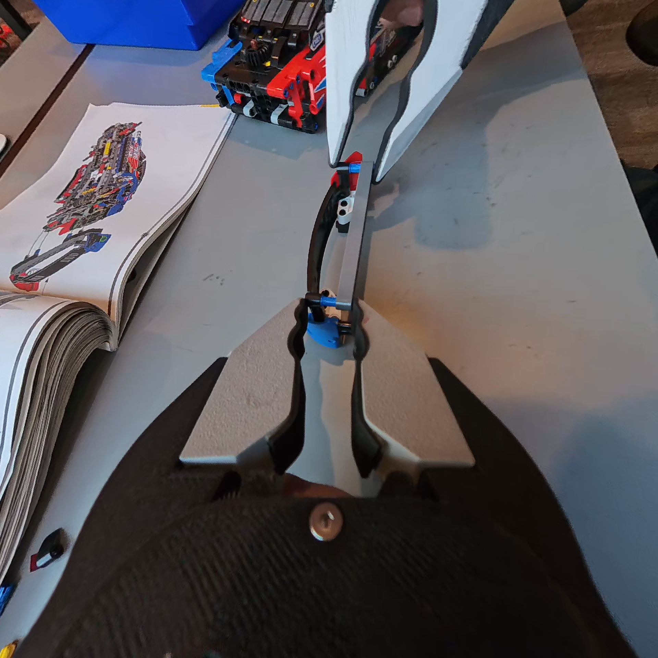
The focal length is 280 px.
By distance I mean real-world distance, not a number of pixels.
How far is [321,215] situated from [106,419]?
188 millimetres

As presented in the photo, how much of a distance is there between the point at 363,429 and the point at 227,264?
0.590 feet

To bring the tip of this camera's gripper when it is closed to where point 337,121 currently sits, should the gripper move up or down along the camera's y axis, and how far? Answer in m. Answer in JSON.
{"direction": "up", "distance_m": 0.102}

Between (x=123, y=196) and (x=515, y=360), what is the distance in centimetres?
33.4

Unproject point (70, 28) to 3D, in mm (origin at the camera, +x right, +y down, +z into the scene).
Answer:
(-371, -431, 396)

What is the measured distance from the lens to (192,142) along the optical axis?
0.895 ft

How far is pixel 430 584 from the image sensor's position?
4.3cm

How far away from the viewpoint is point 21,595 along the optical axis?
0.147 meters

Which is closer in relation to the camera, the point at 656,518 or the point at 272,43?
the point at 656,518

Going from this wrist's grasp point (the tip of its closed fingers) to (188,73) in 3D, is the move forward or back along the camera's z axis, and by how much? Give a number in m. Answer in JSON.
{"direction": "forward", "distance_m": 0.176}

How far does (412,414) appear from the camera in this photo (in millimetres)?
75

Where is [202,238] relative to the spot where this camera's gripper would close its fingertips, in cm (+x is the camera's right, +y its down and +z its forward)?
(-10.2, -5.9, 7.2)

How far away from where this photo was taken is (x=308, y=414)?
0.158m

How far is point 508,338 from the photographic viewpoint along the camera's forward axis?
0.509 ft

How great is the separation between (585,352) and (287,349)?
6.22 inches

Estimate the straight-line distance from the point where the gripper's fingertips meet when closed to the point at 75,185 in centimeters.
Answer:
30.5

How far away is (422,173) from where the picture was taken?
0.691 feet

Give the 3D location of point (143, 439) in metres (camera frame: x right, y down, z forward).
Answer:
(-0.046, 0.027, 0.068)

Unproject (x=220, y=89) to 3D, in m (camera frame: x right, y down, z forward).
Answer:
(-0.100, -0.220, 0.254)

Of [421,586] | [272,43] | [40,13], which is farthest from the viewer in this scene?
[40,13]

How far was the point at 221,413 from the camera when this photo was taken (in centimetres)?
7.5

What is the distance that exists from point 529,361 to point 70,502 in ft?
0.895

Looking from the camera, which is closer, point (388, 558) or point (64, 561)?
point (388, 558)

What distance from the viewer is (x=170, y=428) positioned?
0.071 m

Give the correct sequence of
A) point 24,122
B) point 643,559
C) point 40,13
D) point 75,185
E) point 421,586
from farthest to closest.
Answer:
point 40,13 → point 24,122 → point 75,185 → point 643,559 → point 421,586

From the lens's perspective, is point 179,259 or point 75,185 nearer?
point 179,259

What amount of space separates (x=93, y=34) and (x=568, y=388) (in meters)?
0.682
